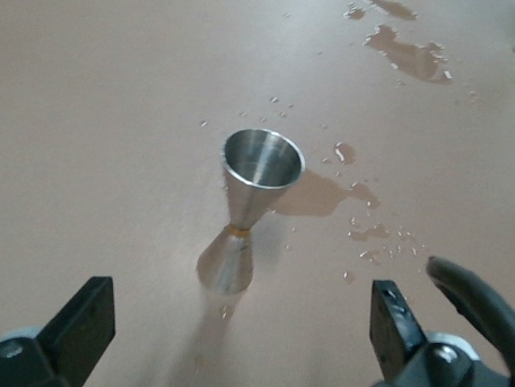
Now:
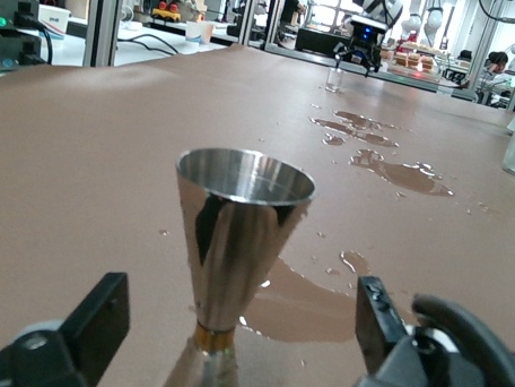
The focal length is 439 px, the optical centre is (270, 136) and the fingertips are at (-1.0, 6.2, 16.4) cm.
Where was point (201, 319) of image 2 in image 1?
[232, 222]
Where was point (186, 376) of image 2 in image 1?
[223, 248]
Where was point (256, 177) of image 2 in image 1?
[272, 145]
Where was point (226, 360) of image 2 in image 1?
[246, 241]
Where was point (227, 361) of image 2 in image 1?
[246, 241]
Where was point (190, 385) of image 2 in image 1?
[224, 251]
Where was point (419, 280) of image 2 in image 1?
[391, 170]
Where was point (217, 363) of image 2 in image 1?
[240, 242]
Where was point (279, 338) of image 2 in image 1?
[280, 212]
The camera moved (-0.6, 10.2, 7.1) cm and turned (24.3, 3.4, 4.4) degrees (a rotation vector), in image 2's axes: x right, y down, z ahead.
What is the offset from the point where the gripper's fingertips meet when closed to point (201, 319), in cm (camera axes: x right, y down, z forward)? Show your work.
Same point in image 1: (232, 222)
Lens distortion: small
With the camera's turn undone = (232, 222) rotated by (-24.3, -3.4, -4.4) degrees = (211, 454)
Parallax in y = 454 - 319 = 135 px
Pixels from centre = 454 - 136 = 318 px
Depth = (focal length * move down - pixels from centre * move ahead) / parallax = (439 * 10.2 - 318 * 7.1) / 135 = (4477.8 - 2257.8) / 135 = 2220 / 135 = 16.4 cm
Right of the camera = (x - centre x) * depth / focal length = (201 - 270) * 16.4 / 439 = -2.6 cm
Down from the camera = (y - centre y) * depth / focal length = (319 - 136) * 16.4 / 439 = 6.8 cm
From the fingertips = (right, down, depth) - fingertips = (-2.6, 6.8, 16.4) - (-1.0, 6.2, 16.4) = (-1.6, 0.6, 0.0) cm
Between the fingers? yes
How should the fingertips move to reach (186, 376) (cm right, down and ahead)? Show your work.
Same point in image 1: (223, 248)
Lens distortion: small
With the camera's turn undone = (223, 248) rotated by (-24.3, -3.4, -4.4) degrees = (201, 495)
Parallax in y = 495 - 376 = 119 px
Pixels from centre = 495 - 136 = 359 px
Depth = (focal length * move down - pixels from centre * move ahead) / parallax = (439 * 10.2 - 359 * 7.1) / 119 = (4477.8 - 2548.9) / 119 = 1928.9 / 119 = 16.2 cm
Right of the camera = (x - centre x) * depth / focal length = (186 - 270) * 16.2 / 439 = -3.1 cm
Down from the camera = (y - centre y) * depth / focal length = (376 - 136) * 16.2 / 439 = 8.9 cm
From the fingertips = (right, down, depth) - fingertips = (-3.1, 8.9, 16.2) - (-1.0, 6.2, 16.4) = (-2.1, 2.7, -0.2) cm
Between the fingers? no
